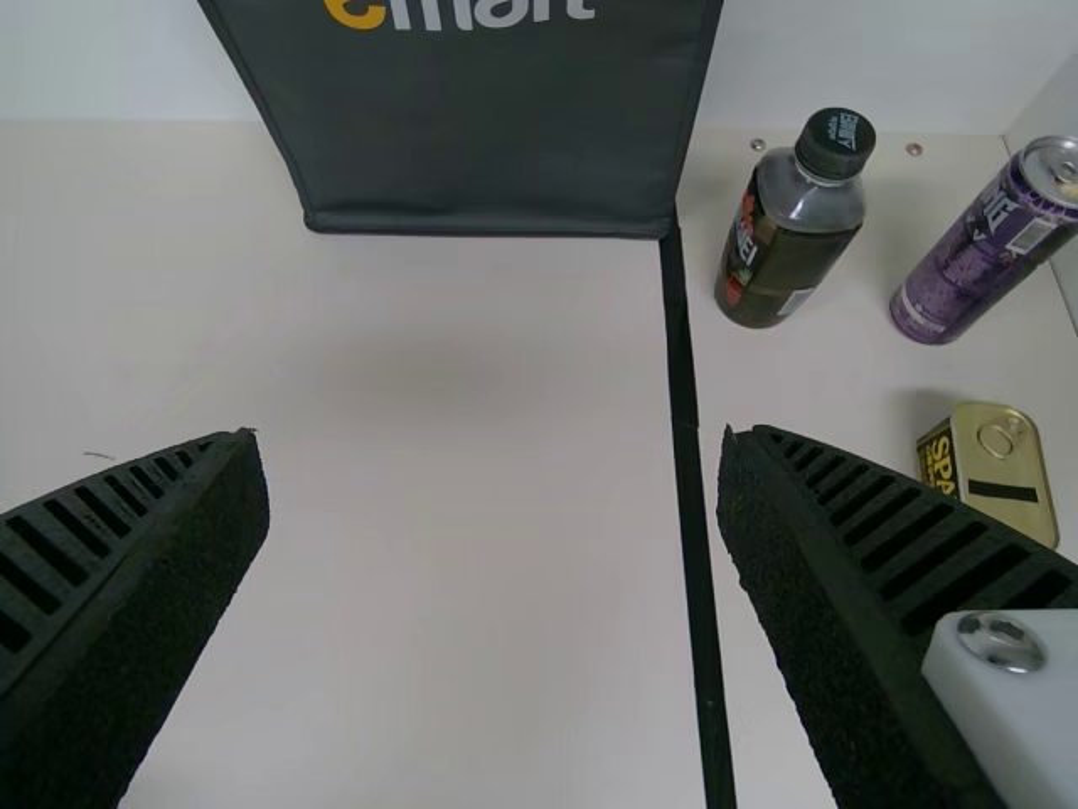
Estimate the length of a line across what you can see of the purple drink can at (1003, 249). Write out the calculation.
Real size: about 5.7 cm
Endpoints: (965, 210), (1029, 275)
Size in the image = sqrt((1029 - 965)^2 + (275 - 210)^2) = 91 px
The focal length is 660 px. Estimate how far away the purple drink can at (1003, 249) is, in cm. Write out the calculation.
Distance = focal length * real size / size in the image = 660 * 5.7 / 91 = 41.3 cm
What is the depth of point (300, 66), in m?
0.40
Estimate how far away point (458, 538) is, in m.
0.44
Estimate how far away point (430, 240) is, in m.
0.54
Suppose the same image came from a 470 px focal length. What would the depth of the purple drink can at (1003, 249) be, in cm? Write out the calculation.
Distance = focal length * real size / size in the image = 470 * 5.7 / 91 = 29.4 cm
